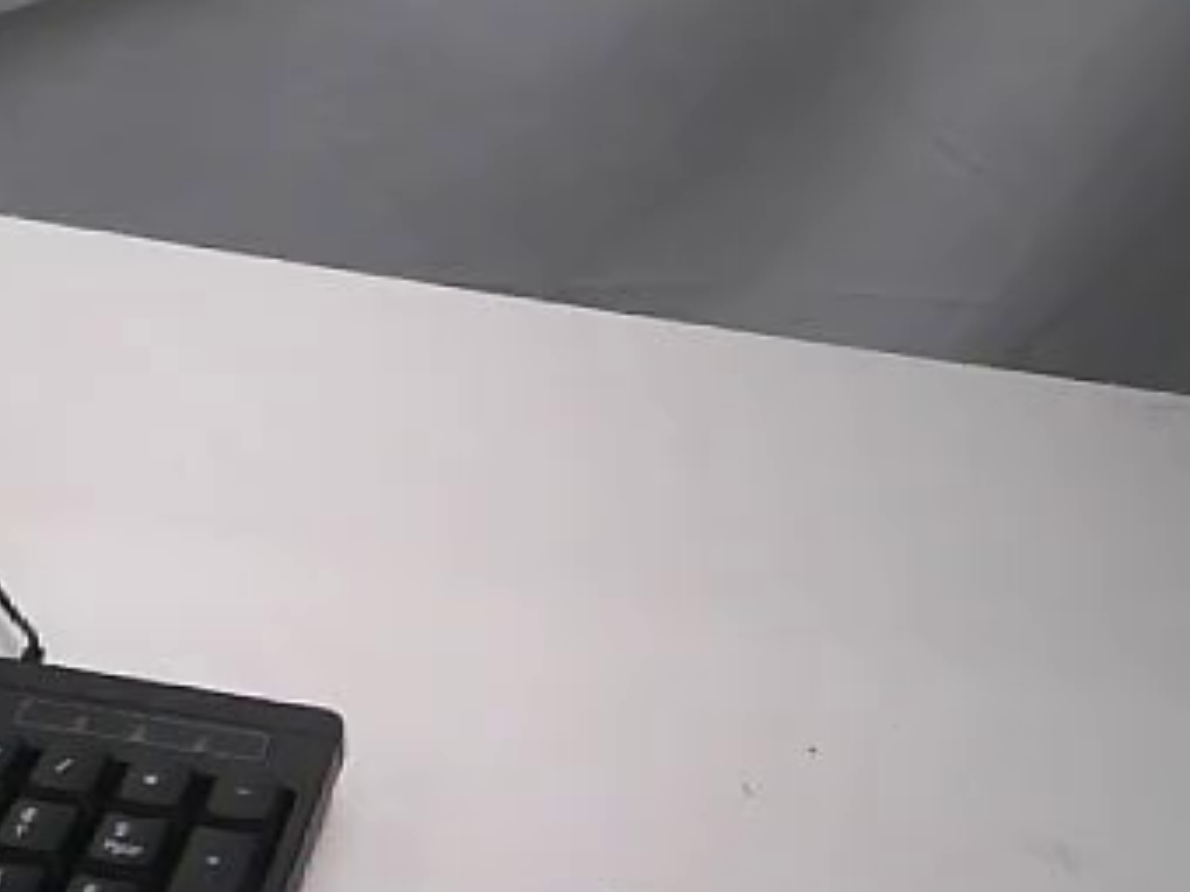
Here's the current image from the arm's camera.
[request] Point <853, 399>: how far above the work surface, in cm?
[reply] 0.0
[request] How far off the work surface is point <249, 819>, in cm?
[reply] 2.3
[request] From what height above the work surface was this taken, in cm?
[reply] 26.4
